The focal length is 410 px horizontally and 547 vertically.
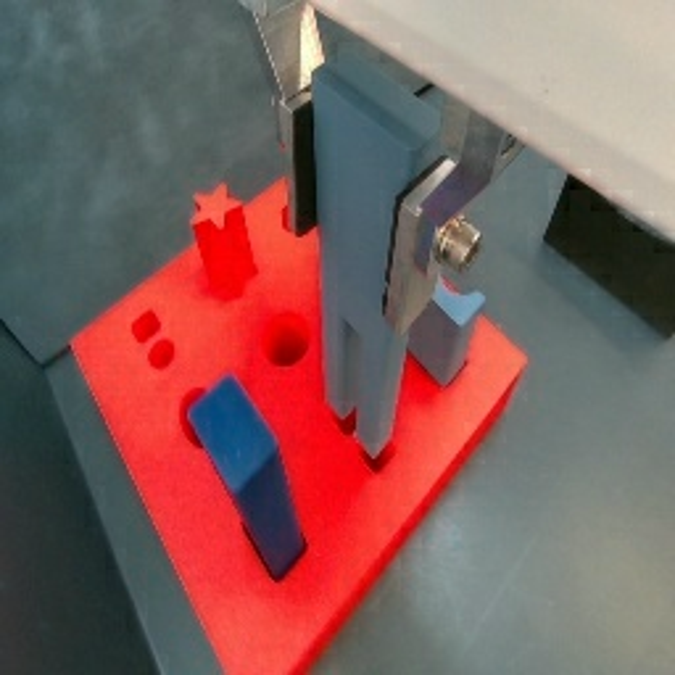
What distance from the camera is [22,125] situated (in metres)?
0.33

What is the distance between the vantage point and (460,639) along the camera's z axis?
0.819 feet

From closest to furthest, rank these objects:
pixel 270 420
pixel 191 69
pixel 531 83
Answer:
pixel 531 83
pixel 270 420
pixel 191 69

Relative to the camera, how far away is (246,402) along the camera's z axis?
0.15m

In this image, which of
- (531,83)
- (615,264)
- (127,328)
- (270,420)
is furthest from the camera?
(615,264)

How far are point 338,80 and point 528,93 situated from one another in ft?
0.21

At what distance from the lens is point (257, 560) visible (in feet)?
0.75

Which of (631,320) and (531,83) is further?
(631,320)

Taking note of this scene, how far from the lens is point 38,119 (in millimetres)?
333

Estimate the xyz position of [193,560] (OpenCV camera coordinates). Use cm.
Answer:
(-7.6, 9.2, 22.9)

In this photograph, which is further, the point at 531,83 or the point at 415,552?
the point at 415,552

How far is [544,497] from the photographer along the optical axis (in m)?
0.29

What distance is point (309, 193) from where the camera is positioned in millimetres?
145

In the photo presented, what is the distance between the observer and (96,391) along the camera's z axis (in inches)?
10.98

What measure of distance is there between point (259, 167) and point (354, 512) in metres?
0.29

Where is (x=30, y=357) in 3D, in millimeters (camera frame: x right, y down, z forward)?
(-250, 11, 341)

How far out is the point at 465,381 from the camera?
27.1 cm

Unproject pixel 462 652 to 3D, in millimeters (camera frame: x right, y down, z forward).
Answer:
(80, 141, 247)

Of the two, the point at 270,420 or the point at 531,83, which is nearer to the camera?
the point at 531,83

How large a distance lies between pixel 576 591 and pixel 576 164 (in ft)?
0.86

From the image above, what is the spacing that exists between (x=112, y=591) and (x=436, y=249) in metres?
0.26

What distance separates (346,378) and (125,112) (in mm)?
295

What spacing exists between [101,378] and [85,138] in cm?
17.1
